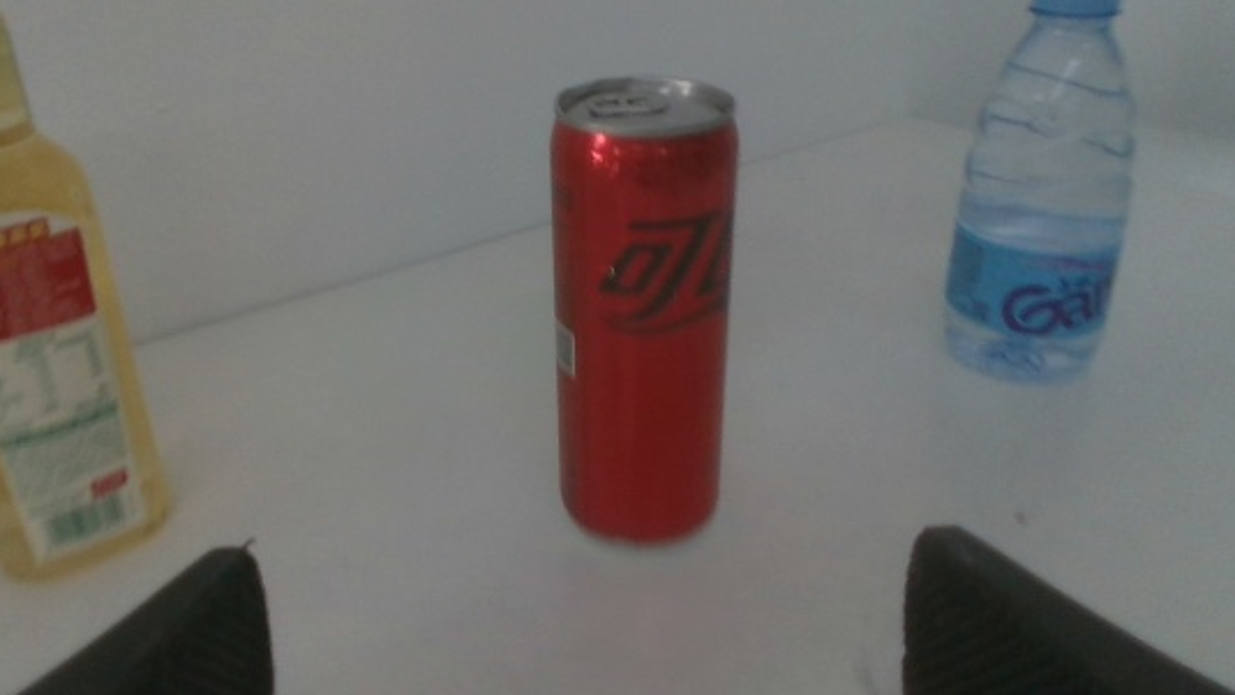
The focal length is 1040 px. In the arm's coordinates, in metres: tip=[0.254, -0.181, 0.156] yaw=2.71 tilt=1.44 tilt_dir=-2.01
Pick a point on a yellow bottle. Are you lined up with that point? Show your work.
Yellow bottle: at (8, 280)
Spot straight below the gripper: below the image
Error right in the image ~ -0.157 m
Error up in the image ~ 0.188 m
Image right, in the arm's axes = (cos(yaw), sin(yaw)) = (cos(2.71), sin(2.71)) = (-0.908, 0.418)
Image up, in the arm's axes = (-sin(yaw), cos(yaw)) = (-0.418, -0.908)
Move = error right * image right + error up * image up = -0.157 * (-0.908, 0.418) + 0.188 * (-0.418, -0.908) = (0.064, -0.236) m
New position = tip + move = (0.254, -0.181) + (0.064, -0.236) = (0.318, -0.417) m
Distance to move = sqrt(0.064**2 + (-0.236)**2) = 0.245 m
Lined up (within 0.02 m)? 0.245 >= 0.02, so no
